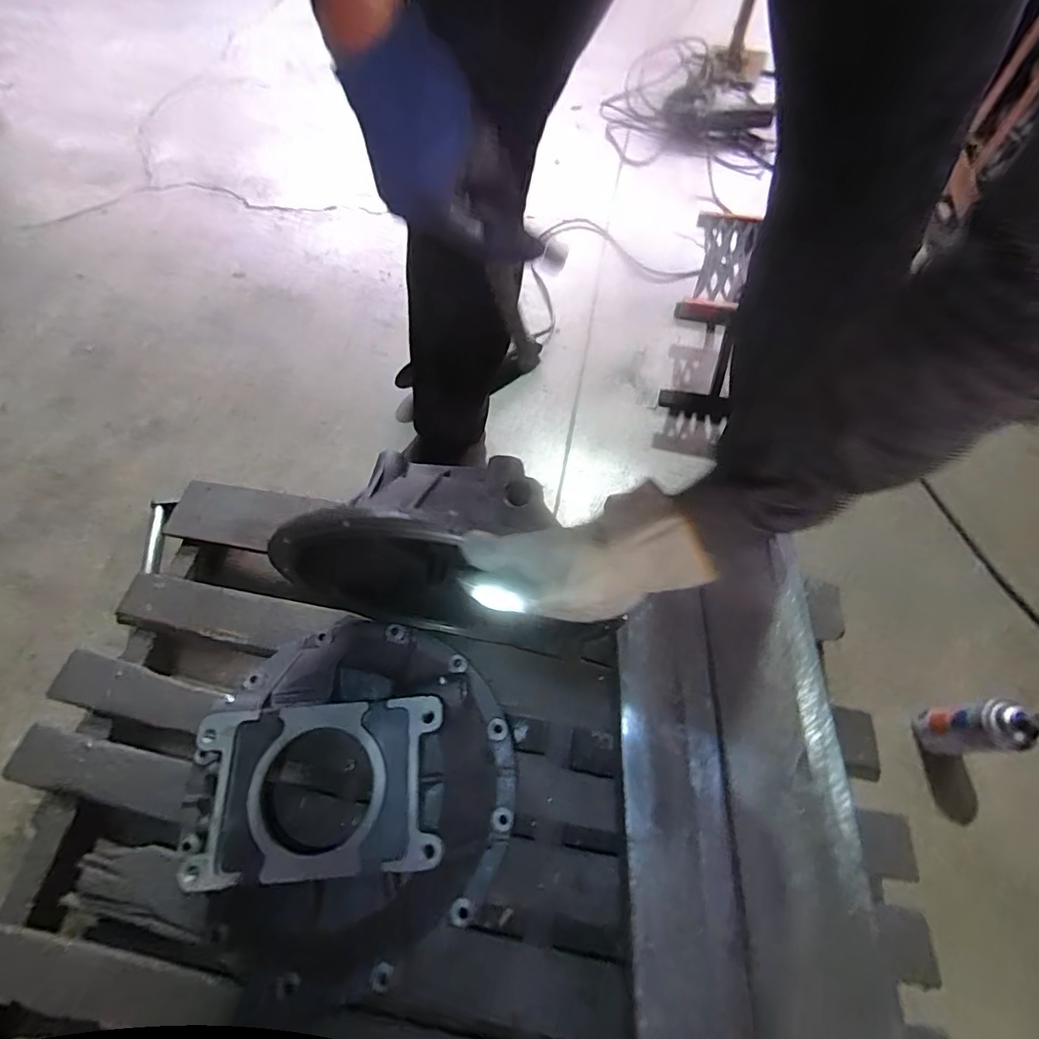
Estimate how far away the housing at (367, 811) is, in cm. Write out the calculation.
Edges: (347, 620), (347, 998)
Physical size ~ 43.8 cm
Apparent size = 998 - 620 = 378 px
Focal length ~ 500 px
Depth = focal length * physical size / apparent size = 500 * 43.8 / 378 = 57.9 cm
